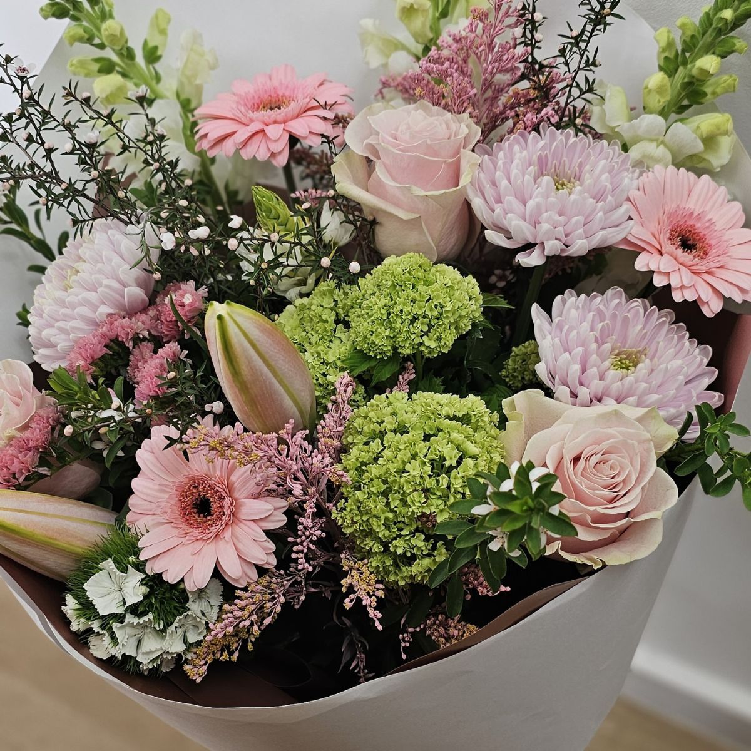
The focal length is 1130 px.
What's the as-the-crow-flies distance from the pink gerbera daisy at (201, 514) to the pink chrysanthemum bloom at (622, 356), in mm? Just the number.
222
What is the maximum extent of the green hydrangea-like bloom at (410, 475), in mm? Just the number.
89
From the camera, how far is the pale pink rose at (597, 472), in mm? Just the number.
518
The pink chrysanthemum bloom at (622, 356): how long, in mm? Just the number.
98
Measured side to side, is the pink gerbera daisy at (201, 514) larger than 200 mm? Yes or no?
No
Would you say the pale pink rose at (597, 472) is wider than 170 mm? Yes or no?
No
